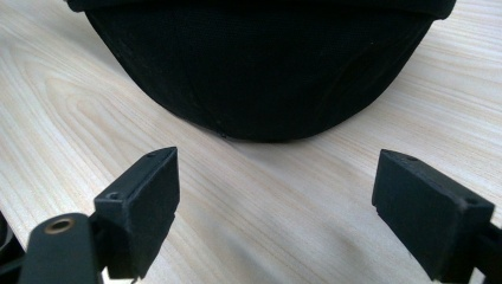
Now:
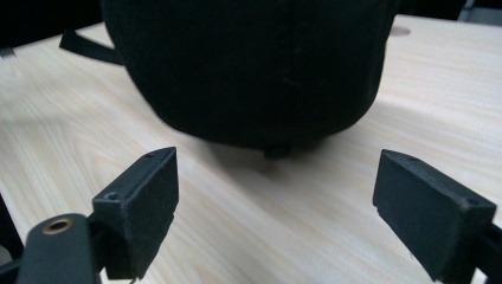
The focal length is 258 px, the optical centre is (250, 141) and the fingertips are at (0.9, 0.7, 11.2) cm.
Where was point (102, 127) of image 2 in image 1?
[55, 48]
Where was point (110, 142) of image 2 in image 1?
[66, 63]
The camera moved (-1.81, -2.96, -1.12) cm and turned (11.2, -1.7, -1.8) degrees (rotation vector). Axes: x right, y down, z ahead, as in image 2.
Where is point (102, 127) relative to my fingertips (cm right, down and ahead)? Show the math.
In image 1: (55, 48)
Lens distortion: small
With the camera's turn undone = (55, 48) rotated by (-11.2, 1.7, 1.8) degrees = (78, 98)
Parallax in y = 98 − 127 = -29 px
Pixels from centre = 98 − 141 = -43 px
Depth = (focal length × move down − pixels from centre × move ahead) ÷ parallax = (258 × (-2.96) − (-43) × (-1.12)) ÷ (-29) = (-763.68 − 48.16) ÷ (-29) = -811.84 ÷ (-29) = 28.0 cm
Right of the camera ≈ -16.2 cm
Down from the camera ≈ -1.6 cm
From the fingertips = (right, down, depth) − fingertips = (-16.2, -1.6, 28.0) − (0.9, 0.7, 11.2) = (-17.1, -2.3, 16.8) cm
If I closed now, would that point be between the fingertips? no
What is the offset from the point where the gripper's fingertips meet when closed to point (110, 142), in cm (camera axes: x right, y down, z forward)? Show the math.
In image 1: (66, 63)
Lens distortion: small
With the camera's turn undone = (66, 63) rotated by (-11.2, 1.7, 1.8) degrees = (86, 111)
Parallax in y = 111 − 142 = -31 px
Pixels from centre = 111 − 141 = -30 px
Depth = (focal length × move down − pixels from centre × move ahead) ÷ parallax = (258 × (-2.96) − (-30) × (-1.12)) ÷ (-31) = (-763.68 − 33.6) ÷ (-31) = -797.28 ÷ (-31) = 25.7 cm
Right of the camera = (x − centre x) × depth ÷ focal length = (110 − 250) × 25.7 ÷ 258 = -13.9 cm
Down from the camera = (y − centre y) × depth ÷ focal length = (142 − 141) × 25.7 ÷ 258 = 0.1 cm
From the fingertips = (right, down, depth) − fingertips = (-13.9, 0.1, 25.7) − (0.9, 0.7, 11.2) = (-14.8, -0.6, 14.5) cm
If I closed now, would that point be between the fingertips? no
